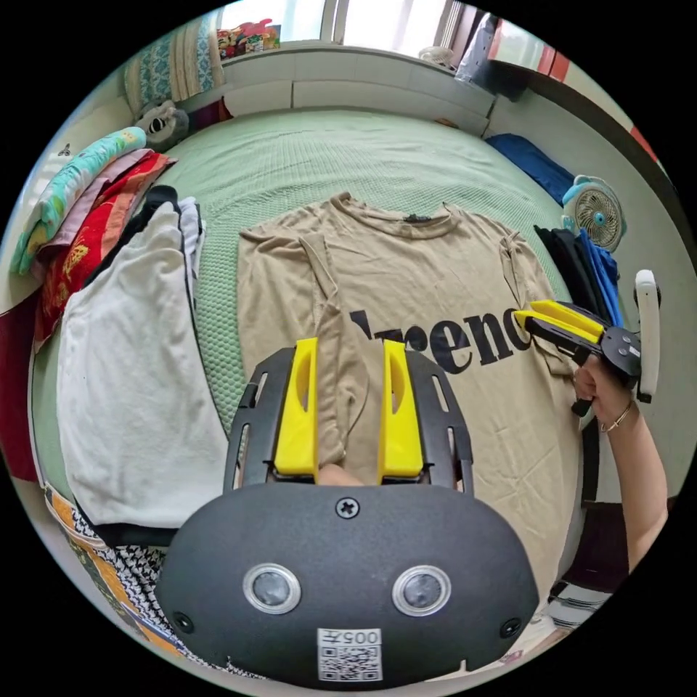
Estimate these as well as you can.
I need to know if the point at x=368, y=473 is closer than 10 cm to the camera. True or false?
False.
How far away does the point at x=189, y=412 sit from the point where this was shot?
That's 13.9 cm.
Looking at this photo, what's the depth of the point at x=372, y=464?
Estimated at 19.0 cm.
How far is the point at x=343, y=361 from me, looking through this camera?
It's roughly 21.1 cm from the lens.
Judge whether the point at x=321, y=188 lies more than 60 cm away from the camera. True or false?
False.
